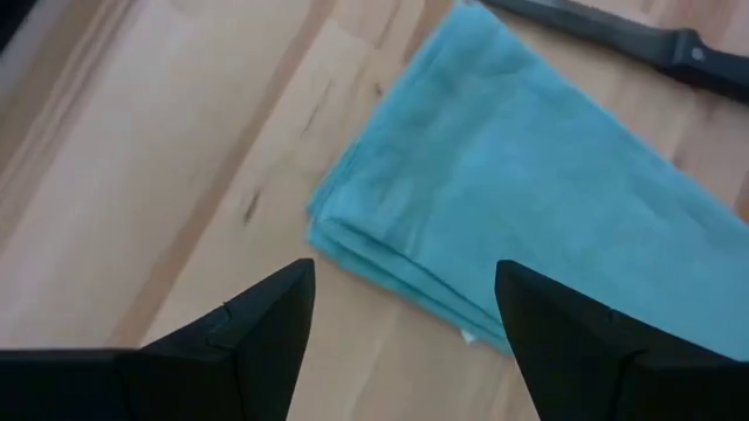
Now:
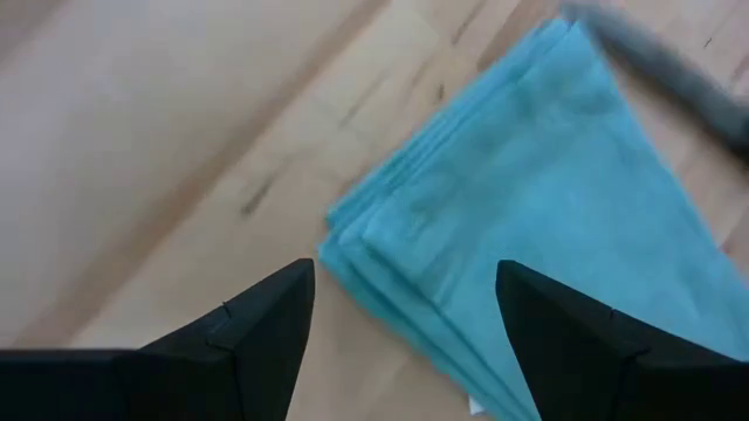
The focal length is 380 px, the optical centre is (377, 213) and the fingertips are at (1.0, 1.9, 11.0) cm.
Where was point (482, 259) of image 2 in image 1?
[439, 212]
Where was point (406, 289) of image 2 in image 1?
[379, 248]
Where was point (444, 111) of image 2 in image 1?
[382, 102]
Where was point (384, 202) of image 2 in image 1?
[345, 185]
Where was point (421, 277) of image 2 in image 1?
[388, 236]
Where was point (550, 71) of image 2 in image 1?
[460, 49]
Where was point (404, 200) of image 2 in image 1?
[361, 180]
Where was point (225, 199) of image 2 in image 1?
[228, 213]
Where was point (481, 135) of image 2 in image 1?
[415, 114]
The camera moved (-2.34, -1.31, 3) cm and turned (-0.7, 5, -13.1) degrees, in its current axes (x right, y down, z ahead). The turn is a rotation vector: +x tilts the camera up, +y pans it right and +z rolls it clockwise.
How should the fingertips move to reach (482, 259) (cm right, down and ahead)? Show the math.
In image 1: (439, 212)
Lens distortion: small
Without the rotation = (439, 212) rotated by (0.7, -5, 13.1) degrees = (405, 218)
Disparity in x = 405 - 482 = -77 px
Pixels from centre = 405 - 377 = 28 px
Depth = (focal length · move right - pixels from centre · move ahead) / disparity = (380 · (-2.34) - 28 · 3) / (-77) = (-889.2 - 84) / (-77) = -973.2 / (-77) = 12.6 cm
Right of the camera = (x - centre x) · depth / focal length = (482 - 377) · 12.6 / 380 = 3.5 cm
Down from the camera = (y - centre y) · depth / focal length = (259 - 213) · 12.6 / 380 = 1.5 cm
Offset = (right, down, depth) - fingertips = (3.5, 1.5, 12.6) - (1.0, 1.9, 11.0) = (2.5, -0.4, 1.6) cm
Is that point where the fingertips would close? no
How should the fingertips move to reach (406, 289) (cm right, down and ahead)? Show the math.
In image 1: (379, 248)
Lens distortion: small
Without the rotation = (379, 248) rotated by (0.7, -5, 13.1) degrees = (339, 239)
Disparity in x = 339 - 406 = -67 px
Pixels from centre = 339 - 377 = -38 px
Depth = (focal length · move right - pixels from centre · move ahead) / disparity = (380 · (-2.34) - (-38) · 3) / (-67) = (-889.2 - (-114)) / (-67) = -775.2 / (-67) = 11.6 cm
Right of the camera = (x - centre x) · depth / focal length = (406 - 377) · 11.6 / 380 = 0.9 cm
Down from the camera = (y - centre y) · depth / focal length = (289 - 213) · 11.6 / 380 = 2.3 cm
Offset = (right, down, depth) - fingertips = (0.9, 2.3, 11.6) - (1.0, 1.9, 11.0) = (-0.1, 0.4, 0.6) cm
Is that point where the fingertips would close? yes
